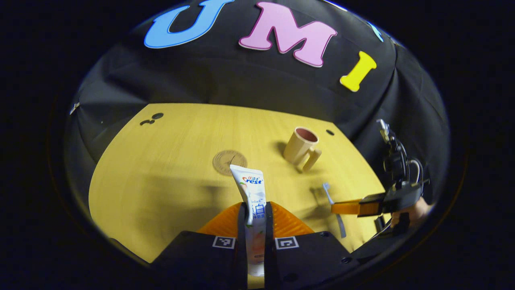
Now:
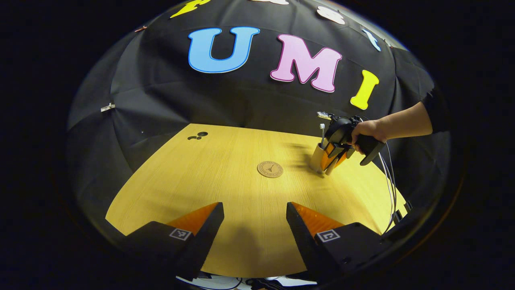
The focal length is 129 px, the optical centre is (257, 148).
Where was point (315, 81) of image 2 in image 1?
[298, 52]
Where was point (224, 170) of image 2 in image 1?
[172, 167]
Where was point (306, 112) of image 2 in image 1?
[284, 87]
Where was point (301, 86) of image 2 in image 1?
[280, 57]
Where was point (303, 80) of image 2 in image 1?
[283, 50]
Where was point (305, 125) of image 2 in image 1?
[283, 102]
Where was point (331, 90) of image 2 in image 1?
[319, 64]
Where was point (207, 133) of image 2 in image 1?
[162, 114]
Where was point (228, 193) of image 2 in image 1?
[175, 199]
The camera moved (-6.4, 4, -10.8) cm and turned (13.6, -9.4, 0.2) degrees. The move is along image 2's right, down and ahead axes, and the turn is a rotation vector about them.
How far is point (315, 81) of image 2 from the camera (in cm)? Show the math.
Match in image 1: (298, 52)
Lens distortion: too large to triangulate
Depth: about 51.5 cm
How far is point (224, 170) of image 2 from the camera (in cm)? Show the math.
Match in image 1: (172, 167)
Lens distortion: too large to triangulate
Depth: about 38.9 cm
